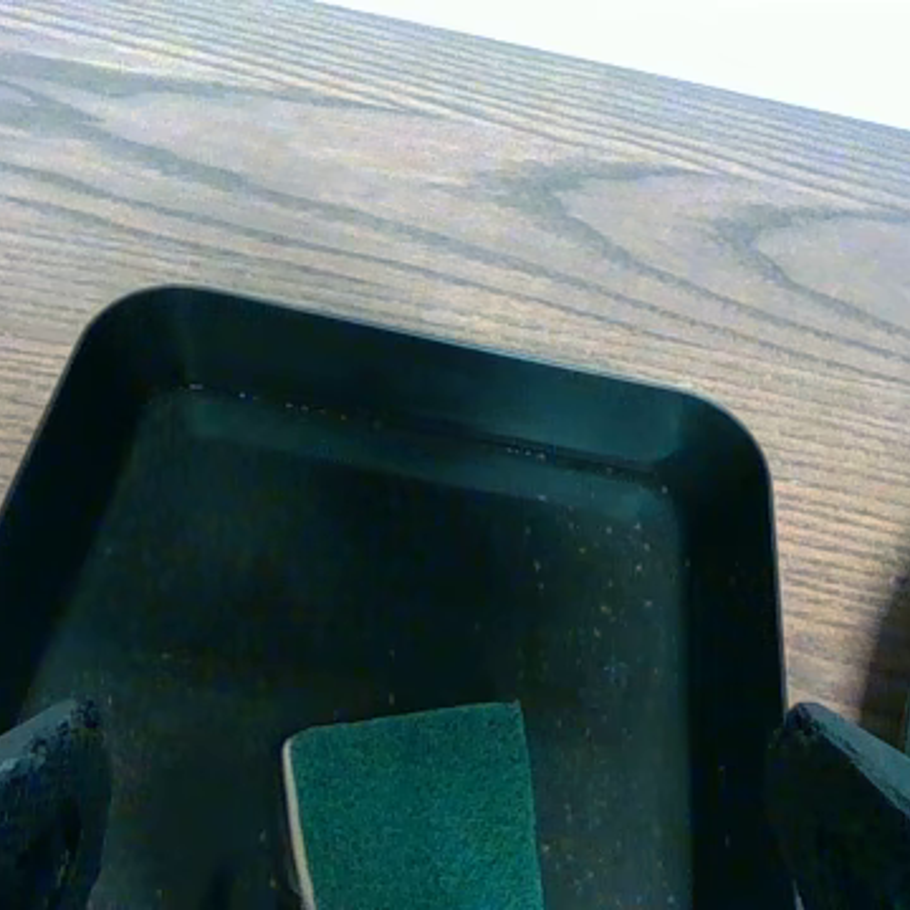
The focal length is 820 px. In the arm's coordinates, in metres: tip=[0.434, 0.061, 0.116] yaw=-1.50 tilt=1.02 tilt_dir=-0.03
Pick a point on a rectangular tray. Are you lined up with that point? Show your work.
Rectangular tray: at (347, 521)
Going straight down, the gripper lands at: (361, 843)
Error right in the picture ≈ -0.007 m
Error up in the picture ≈ 0.090 m
Picture right, in the arm's axes = (cos(yaw), sin(yaw)) = (cos(-1.50), sin(-1.50)) = (0.071, -0.997)
Picture up, in the arm's axes = (-sin(yaw), cos(yaw)) = (0.997, 0.071)
Move = error right × picture right + error up × picture up = -0.007 × (0.071, -0.997) + 0.090 × (0.997, 0.071) = (0.089, 0.013) m
Goal = tip + move = (0.434, 0.061) + (0.089, 0.013) = (0.523, 0.074) m
Length of the move = √(0.089² + 0.013²) = 0.090 m
Lined up (within 0.02 m)? 0.090 ≥ 0.02, so no
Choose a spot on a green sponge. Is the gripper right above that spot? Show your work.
Green sponge: at (410, 784)
Going straight down, the gripper lands at: (361, 843)
Error right in the picture ≈ 0.011 m
Error up in the picture ≈ 0.011 m
Picture right, in the arm's axes = (cos(yaw), sin(yaw)) = (cos(-1.50), sin(-1.50)) = (0.071, -0.997)
Picture up, in the arm's axes = (-sin(yaw), cos(yaw)) = (0.997, 0.071)
Move = error right × picture right + error up × picture up = 0.011 × (0.071, -0.997) + 0.011 × (0.997, 0.071) = (0.012, -0.010) m
Goal = tip + move = (0.434, 0.061) + (0.012, -0.010) = (0.446, 0.051) m
Length of the move = √(0.012² + (-0.010)²) = 0.016 m
Lined up (within 0.02 m)? 0.016 < 0.02, so yes
